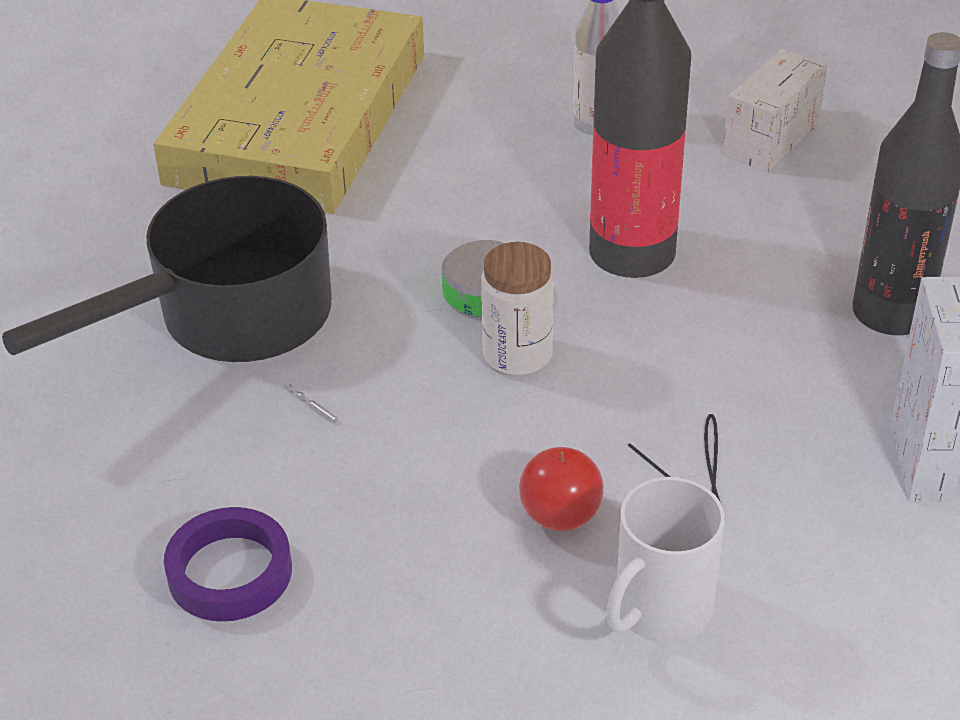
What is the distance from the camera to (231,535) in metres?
1.41

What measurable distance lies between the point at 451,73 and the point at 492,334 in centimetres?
51.3

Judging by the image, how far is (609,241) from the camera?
1638mm

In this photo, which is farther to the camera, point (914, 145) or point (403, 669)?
point (914, 145)

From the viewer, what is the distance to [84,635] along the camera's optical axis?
1342 millimetres

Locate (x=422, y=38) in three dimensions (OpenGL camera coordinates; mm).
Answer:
(-67, 375, -1940)

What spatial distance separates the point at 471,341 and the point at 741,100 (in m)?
0.41

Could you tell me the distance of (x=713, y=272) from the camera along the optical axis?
1.66 metres

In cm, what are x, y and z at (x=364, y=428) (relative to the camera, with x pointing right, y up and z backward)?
(-10.5, -6.2, -150.9)

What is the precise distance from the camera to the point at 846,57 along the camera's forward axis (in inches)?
76.54

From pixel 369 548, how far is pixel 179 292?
31.6 cm

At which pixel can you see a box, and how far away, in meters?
(774, 110), 1.732 meters

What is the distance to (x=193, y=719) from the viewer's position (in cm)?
128.0

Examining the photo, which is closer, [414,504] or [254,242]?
[414,504]

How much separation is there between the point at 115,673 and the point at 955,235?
3.087 feet

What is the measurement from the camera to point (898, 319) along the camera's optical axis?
1575 millimetres

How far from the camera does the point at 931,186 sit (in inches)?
57.80
